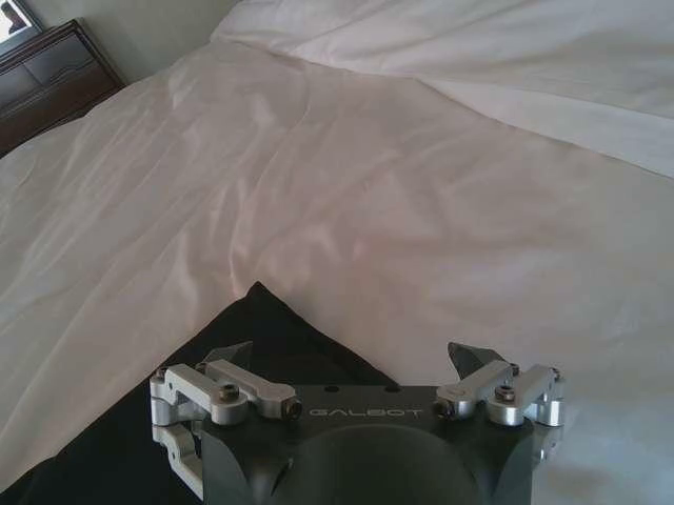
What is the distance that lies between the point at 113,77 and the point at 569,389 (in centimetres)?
307.9

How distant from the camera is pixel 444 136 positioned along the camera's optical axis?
382 millimetres

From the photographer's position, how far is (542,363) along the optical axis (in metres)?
0.207

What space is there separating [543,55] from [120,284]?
445mm

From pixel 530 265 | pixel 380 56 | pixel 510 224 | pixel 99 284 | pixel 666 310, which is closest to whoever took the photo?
pixel 666 310

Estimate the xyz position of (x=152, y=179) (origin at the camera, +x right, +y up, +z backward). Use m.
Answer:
(-0.263, 0.115, -0.603)

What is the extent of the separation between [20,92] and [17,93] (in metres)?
0.019

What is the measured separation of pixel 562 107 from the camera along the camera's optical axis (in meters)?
0.286

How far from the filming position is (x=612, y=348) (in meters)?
0.194

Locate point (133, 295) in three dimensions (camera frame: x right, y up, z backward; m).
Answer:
(-0.198, -0.038, -0.411)

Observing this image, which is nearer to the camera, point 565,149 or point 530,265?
point 530,265

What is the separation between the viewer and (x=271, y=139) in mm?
528

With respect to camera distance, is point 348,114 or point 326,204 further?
point 348,114

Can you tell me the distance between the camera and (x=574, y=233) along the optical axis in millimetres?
247

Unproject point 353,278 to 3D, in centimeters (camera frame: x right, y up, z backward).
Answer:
(1.6, -1.6, -30.5)

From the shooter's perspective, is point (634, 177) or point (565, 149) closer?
point (634, 177)

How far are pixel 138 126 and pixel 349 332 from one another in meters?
0.796

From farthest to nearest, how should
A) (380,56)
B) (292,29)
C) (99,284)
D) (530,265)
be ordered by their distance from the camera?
(292,29) > (380,56) > (99,284) > (530,265)

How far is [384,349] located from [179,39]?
11.276ft

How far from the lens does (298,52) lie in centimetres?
77.9

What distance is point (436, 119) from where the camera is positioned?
0.410 m

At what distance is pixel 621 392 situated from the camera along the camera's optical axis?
180 millimetres

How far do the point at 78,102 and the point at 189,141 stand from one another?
2.491 meters
